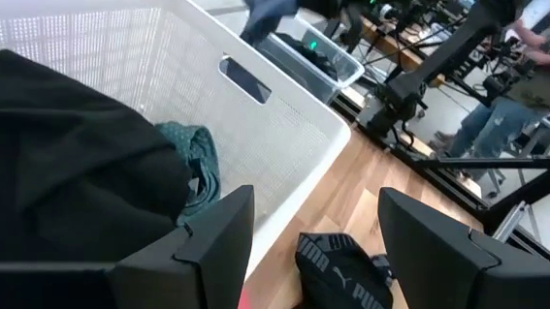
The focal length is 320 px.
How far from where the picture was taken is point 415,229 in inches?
3.05

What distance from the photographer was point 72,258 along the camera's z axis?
0.204 m

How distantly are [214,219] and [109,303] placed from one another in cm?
4.2

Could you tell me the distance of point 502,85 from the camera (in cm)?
151.7

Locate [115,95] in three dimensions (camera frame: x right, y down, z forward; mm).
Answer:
(-217, -81, 435)

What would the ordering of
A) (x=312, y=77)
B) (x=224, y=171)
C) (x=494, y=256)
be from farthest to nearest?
1. (x=312, y=77)
2. (x=224, y=171)
3. (x=494, y=256)

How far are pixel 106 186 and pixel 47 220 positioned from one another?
0.128ft

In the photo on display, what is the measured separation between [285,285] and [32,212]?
1.064 ft

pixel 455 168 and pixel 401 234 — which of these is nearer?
pixel 401 234

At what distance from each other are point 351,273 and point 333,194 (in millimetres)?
181

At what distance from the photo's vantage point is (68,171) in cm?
21.3

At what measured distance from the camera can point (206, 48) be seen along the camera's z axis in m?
0.404

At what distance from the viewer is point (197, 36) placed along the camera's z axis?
0.403 m

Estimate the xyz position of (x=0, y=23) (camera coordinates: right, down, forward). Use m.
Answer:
(-0.230, -0.110, 0.269)

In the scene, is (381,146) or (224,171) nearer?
(224,171)

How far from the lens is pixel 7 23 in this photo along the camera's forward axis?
273 millimetres

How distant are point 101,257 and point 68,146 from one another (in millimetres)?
80

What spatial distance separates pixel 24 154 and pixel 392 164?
738 mm

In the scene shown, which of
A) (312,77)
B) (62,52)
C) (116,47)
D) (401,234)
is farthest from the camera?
(312,77)

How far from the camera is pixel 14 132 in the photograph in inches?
8.80

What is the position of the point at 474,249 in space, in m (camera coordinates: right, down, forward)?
(0.041, 0.020, 0.063)

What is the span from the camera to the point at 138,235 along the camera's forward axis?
8.67 inches

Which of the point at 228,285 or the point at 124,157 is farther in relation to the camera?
the point at 124,157
